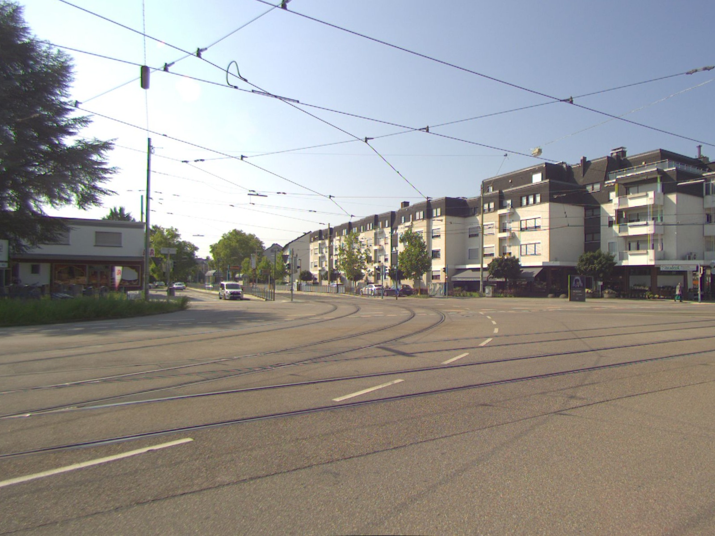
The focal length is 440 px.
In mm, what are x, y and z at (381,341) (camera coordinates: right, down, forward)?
(629, 1805, 11305)

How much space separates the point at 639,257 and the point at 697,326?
31870 mm

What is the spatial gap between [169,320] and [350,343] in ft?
30.8

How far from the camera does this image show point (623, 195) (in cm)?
4365

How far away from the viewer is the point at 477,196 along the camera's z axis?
5620cm

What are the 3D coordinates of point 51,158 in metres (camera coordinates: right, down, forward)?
(-18.72, -6.49, 28.38)

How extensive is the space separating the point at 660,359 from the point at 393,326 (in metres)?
7.96

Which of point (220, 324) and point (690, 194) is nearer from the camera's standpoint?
point (220, 324)

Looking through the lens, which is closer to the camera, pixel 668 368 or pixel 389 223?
pixel 668 368

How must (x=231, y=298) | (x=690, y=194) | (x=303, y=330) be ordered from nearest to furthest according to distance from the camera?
(x=303, y=330), (x=231, y=298), (x=690, y=194)

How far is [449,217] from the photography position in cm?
5853

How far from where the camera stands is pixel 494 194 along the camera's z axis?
53551 mm

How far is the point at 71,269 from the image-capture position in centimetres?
4422

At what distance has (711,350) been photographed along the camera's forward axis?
9.61m

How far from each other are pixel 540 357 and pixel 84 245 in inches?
1765

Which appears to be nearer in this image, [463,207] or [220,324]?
[220,324]

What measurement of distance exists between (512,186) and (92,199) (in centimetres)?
4246

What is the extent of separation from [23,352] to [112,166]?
2315cm

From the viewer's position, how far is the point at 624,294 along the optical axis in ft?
143

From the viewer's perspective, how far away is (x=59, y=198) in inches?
1165

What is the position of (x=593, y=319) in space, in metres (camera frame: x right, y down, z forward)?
(9.59, 1.99, 17.23)

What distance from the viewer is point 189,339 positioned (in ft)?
38.2

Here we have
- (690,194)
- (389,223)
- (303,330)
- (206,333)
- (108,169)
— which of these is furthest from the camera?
(389,223)
